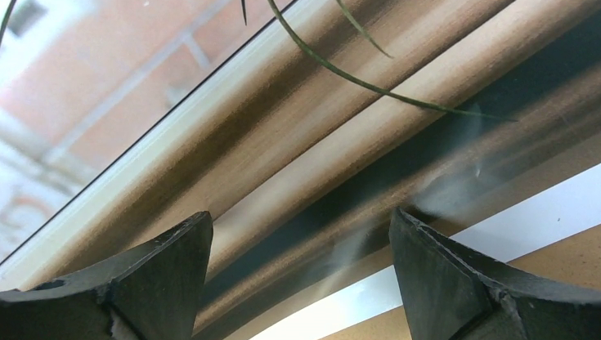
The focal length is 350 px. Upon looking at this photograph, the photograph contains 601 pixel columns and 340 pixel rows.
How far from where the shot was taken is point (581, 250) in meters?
0.112

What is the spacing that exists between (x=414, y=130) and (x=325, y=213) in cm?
5.5

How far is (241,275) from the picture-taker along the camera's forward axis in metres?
0.187

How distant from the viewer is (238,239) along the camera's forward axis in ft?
0.605

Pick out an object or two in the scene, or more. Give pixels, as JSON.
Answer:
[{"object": "brown curtains", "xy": [246, 128]}]

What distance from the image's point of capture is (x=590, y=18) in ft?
0.367

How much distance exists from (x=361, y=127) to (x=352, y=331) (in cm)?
9.3

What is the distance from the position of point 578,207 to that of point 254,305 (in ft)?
0.490

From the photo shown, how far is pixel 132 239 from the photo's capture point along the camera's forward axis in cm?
19.8

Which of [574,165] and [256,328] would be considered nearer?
[574,165]

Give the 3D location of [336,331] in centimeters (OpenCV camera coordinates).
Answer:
(1.7, 7.6, 16.4)

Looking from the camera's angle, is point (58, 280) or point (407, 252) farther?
point (407, 252)

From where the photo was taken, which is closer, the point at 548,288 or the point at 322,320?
the point at 548,288

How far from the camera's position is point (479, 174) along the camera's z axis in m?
0.132

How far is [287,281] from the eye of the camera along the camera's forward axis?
0.178 metres

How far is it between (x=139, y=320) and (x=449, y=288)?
2.98 inches

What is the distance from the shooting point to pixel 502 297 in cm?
6.4

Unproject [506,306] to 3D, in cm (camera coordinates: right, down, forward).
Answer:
(3.7, 2.5, 6.3)
